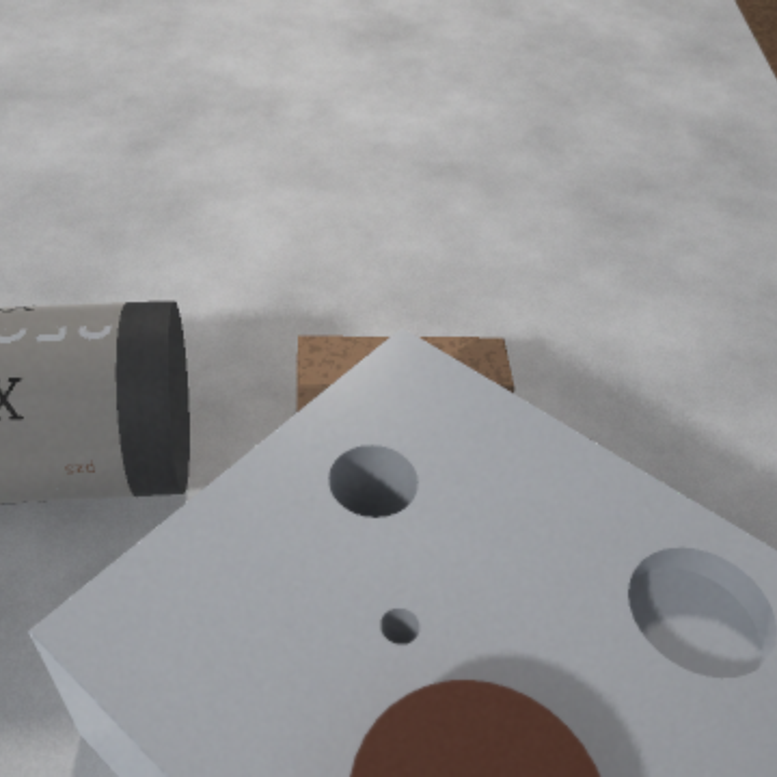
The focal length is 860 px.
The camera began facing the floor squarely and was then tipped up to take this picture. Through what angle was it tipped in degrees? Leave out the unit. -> 43
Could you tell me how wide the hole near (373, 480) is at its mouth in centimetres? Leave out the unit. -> 2
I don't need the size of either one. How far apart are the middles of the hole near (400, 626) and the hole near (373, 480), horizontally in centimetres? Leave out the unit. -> 4
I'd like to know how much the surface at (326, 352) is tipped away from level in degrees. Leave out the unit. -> 0
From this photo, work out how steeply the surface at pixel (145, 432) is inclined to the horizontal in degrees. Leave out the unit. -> 61
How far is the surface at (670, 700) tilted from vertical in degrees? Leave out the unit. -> 90
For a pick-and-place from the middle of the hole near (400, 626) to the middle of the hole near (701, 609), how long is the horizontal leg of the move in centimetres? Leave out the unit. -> 7
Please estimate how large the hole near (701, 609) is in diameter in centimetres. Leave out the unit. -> 3
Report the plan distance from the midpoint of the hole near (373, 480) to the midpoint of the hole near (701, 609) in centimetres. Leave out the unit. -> 8
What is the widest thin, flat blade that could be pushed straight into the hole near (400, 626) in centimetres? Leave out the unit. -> 1
